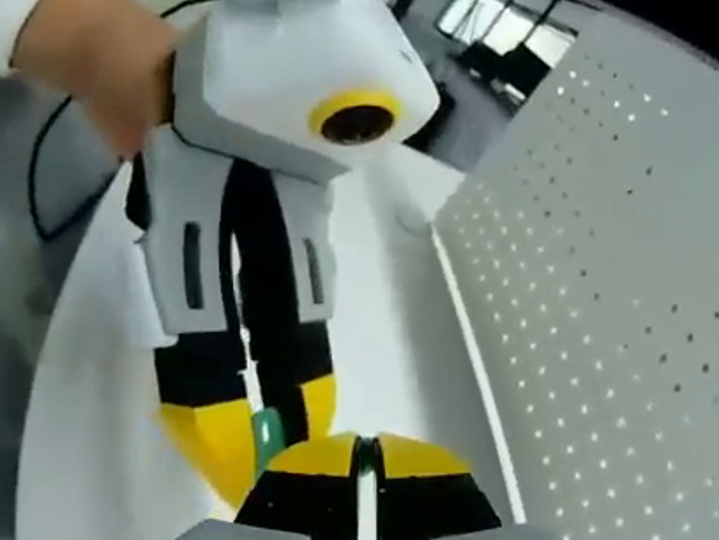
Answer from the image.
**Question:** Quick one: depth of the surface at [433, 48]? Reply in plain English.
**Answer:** From where the picture was taken, the surface at [433, 48] is about 4.110 meters away.

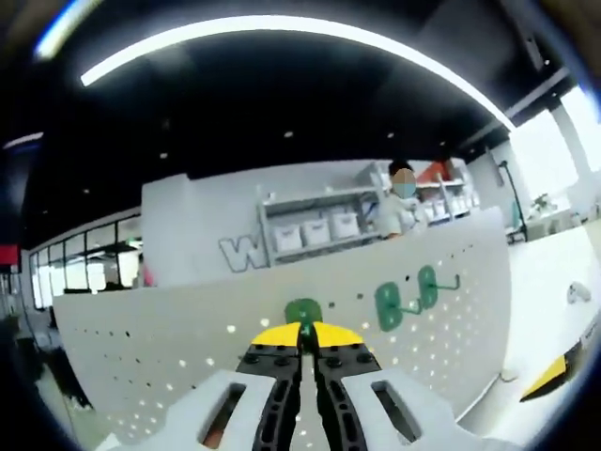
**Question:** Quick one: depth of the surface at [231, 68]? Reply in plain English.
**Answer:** From where the picture was taken, the surface at [231, 68] is about 1.254 meters away.

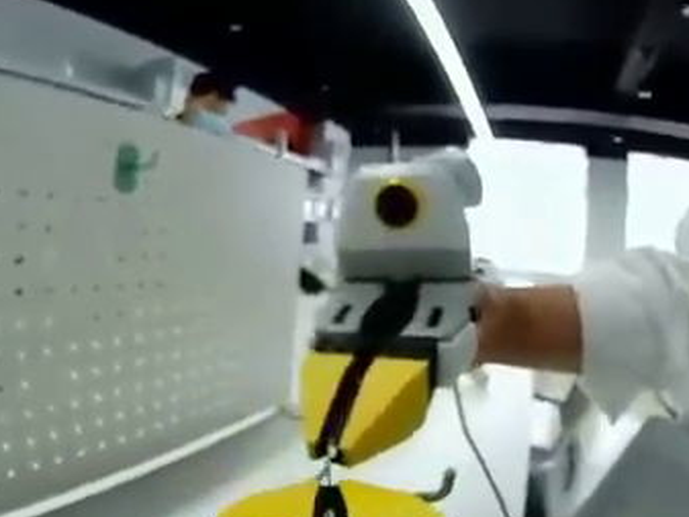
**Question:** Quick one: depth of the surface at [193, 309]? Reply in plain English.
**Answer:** From where the picture was taken, the surface at [193, 309] is about 0.455 meters away.

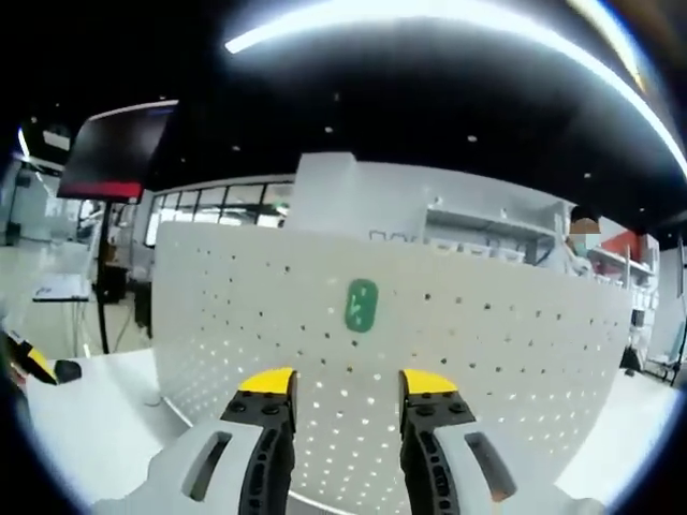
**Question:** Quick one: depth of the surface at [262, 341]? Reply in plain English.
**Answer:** From where the picture was taken, the surface at [262, 341] is about 0.218 meters away.

